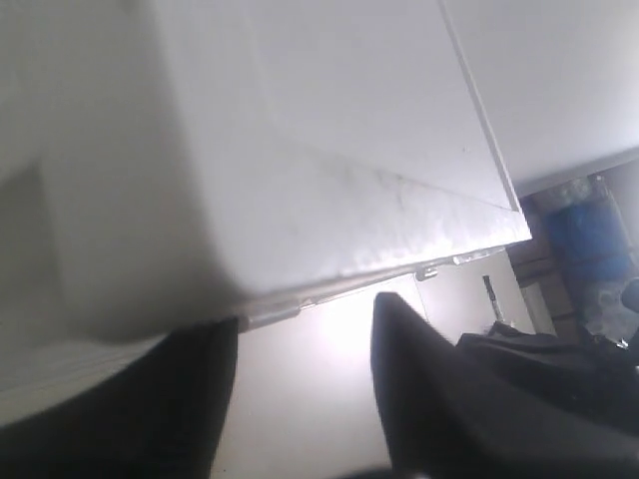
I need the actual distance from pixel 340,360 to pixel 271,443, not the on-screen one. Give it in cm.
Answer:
around 15.4 cm
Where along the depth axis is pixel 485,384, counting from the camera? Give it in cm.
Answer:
around 7.7 cm
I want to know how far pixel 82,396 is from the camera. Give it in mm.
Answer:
around 69 mm
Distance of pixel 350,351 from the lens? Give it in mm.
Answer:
around 564 mm
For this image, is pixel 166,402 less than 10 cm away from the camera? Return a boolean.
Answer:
true
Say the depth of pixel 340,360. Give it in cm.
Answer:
around 53.7 cm
